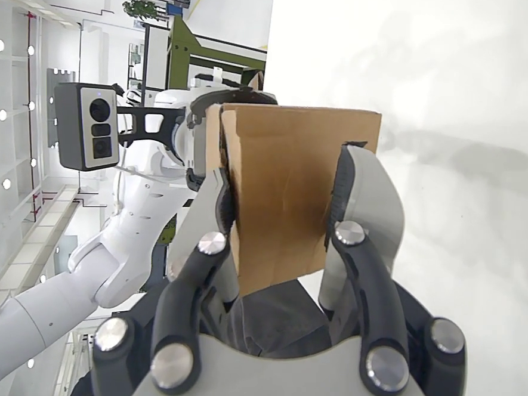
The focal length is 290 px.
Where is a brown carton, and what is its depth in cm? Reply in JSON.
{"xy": [278, 154], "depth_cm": 11.6}
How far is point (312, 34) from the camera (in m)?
0.429
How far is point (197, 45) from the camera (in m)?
0.782
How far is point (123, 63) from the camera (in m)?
4.448
